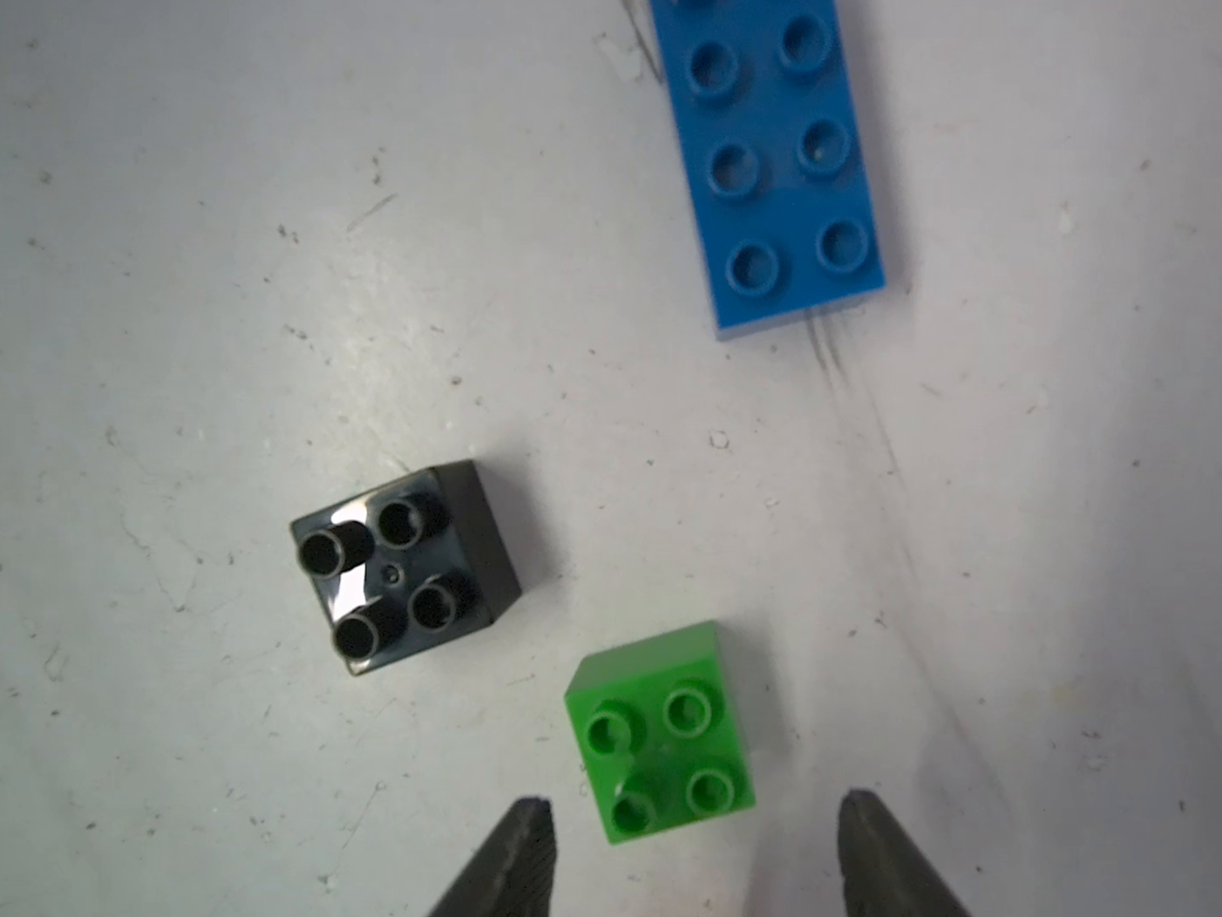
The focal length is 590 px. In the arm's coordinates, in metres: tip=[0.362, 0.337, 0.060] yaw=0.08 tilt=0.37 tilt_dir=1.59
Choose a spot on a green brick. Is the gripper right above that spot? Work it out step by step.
Green brick: at (650, 714)
Where the gripper would land: (690, 758)
Offset right in the image ≈ -0.008 m
Offset up in the image ≈ 0.009 m
Image right, in the arm's axes = (cos(yaw), sin(yaw)) = (cos(0.08), sin(0.08)) = (0.997, 0.080)
Image up, in the arm's axes = (-sin(yaw), cos(yaw)) = (-0.080, 0.997)
Move = offset right × image right + offset up × image up = -0.008 × (0.997, 0.080) + 0.009 × (-0.080, 0.997) = (-0.009, 0.008) m
New position = tip + move = (0.362, 0.337) + (-0.009, 0.008) = (0.353, 0.345) m
Distance to move = √((-0.009)² + 0.008²) = 0.012 m
Lined up (within 0.02 m)? 0.012 < 0.02, so yes
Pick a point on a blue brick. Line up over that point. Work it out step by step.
Blue brick: at (749, 38)
Where the gripper would land: (690, 758)
Offset right in the image ≈ 0.009 m
Offset up in the image ≈ 0.125 m
Image right, in the arm's axes = (cos(yaw), sin(yaw)) = (cos(0.08), sin(0.08)) = (0.997, 0.080)
Image up, in the arm's axes = (-sin(yaw), cos(yaw)) = (-0.080, 0.997)
Move = offset right × image right + offset up × image up = 0.009 × (0.997, 0.080) + 0.125 × (-0.080, 0.997) = (-0.001, 0.125) m
New position = tip + move = (0.362, 0.337) + (-0.001, 0.125) = (0.361, 0.462) m
Distance to move = √((-0.001)² + 0.125²) = 0.125 m
Lined up before moving (within 0.02 m)? 0.125 ≥ 0.02, so no
